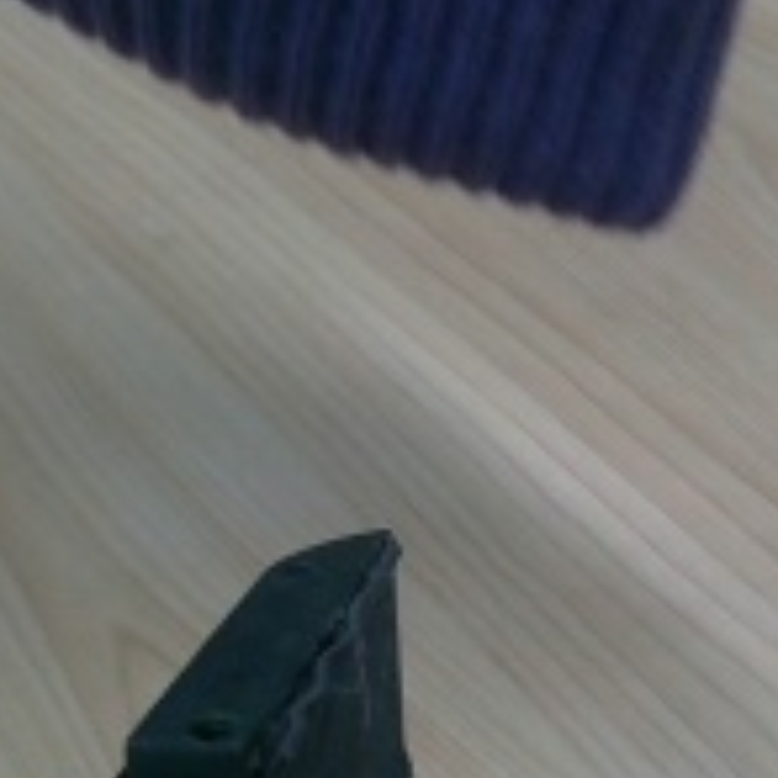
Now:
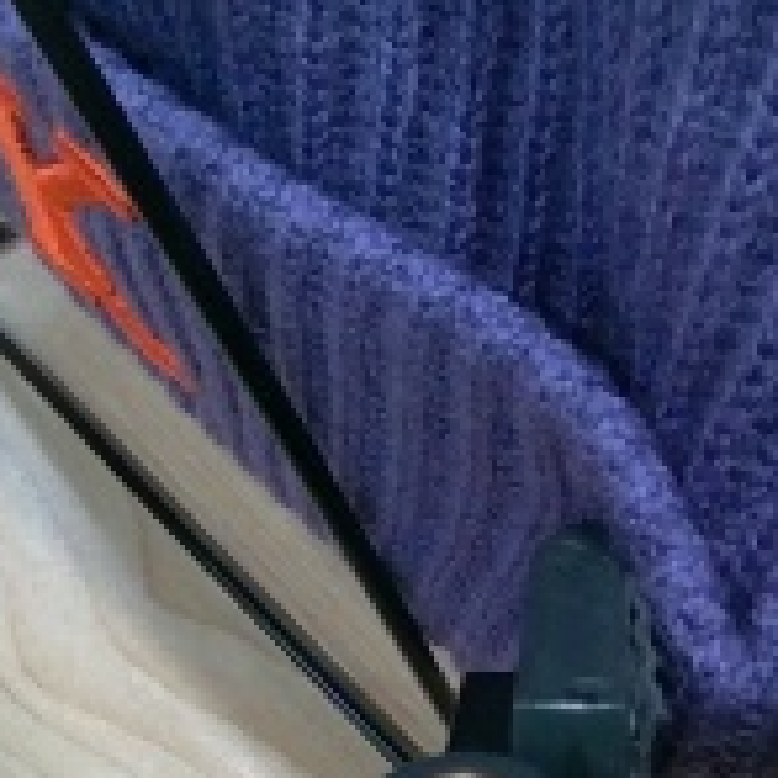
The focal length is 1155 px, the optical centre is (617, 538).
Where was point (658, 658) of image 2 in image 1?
on the gripper
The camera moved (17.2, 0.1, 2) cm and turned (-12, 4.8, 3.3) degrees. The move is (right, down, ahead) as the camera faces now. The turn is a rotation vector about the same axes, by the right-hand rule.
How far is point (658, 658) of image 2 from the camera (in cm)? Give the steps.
In image 1: it moves with the camera, so can't triangulate
Depth ~ 8.4 cm
